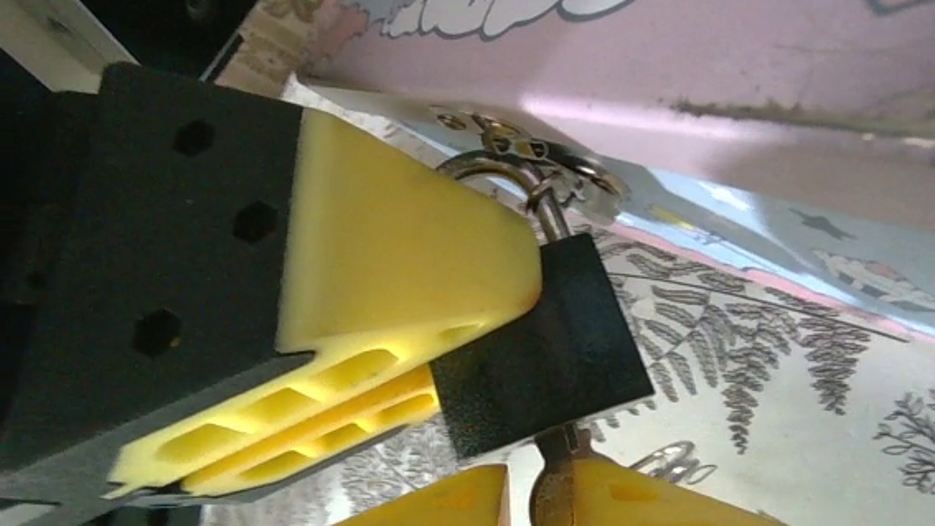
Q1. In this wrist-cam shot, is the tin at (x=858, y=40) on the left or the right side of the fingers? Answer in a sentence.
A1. Relative to my fingers, the tin at (x=858, y=40) is on my right.

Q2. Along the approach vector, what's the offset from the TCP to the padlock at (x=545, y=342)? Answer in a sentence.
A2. Ignoring sideways offset, the padlock at (x=545, y=342) is ahead of the fingertips along the approach axis by 1.2 cm.

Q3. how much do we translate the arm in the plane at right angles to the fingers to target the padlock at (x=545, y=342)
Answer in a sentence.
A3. You point straight at the padlock at (x=545, y=342) after moving 0.1 cm right and 1.9 cm up.

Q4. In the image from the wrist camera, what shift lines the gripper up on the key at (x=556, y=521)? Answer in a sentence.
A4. The alignment correction needed for the key at (x=556, y=521) in the gripper's own frame is 0.2 cm right and 0.5 cm down.

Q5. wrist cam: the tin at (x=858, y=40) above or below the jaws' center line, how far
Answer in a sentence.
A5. In the eye-in-hand camera, the up/down gap between the gripper's aim and the tin at (x=858, y=40) is 6.6 cm up.

